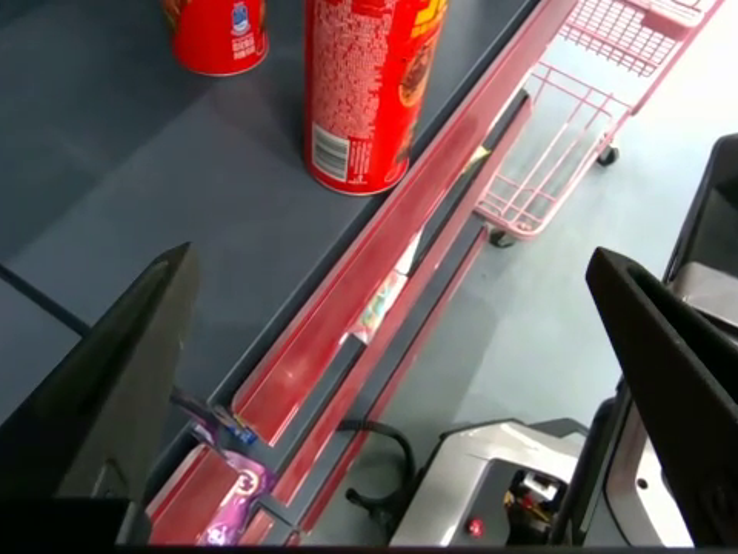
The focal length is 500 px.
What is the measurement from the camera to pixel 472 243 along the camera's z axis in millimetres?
1355

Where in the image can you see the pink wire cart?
[591,93]

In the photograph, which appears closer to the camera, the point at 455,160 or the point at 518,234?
the point at 455,160

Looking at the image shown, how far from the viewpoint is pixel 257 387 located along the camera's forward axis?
24.4 centimetres

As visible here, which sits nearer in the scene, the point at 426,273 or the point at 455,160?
the point at 455,160

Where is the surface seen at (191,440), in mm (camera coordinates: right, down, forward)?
(-83, 77, 233)

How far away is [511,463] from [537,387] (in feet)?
1.168

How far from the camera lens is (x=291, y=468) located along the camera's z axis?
2.009 feet

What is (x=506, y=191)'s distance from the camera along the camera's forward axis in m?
1.558

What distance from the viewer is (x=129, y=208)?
11.29 inches

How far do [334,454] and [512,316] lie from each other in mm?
639

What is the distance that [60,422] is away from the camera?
0.074 metres

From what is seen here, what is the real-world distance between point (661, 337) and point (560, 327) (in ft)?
4.483

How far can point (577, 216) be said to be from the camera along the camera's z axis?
5.142 feet

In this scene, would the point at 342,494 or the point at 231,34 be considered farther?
the point at 342,494

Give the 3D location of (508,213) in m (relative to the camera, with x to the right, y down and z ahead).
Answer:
(0.413, -0.188, 1.523)

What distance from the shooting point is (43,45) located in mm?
344

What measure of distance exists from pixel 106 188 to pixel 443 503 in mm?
836
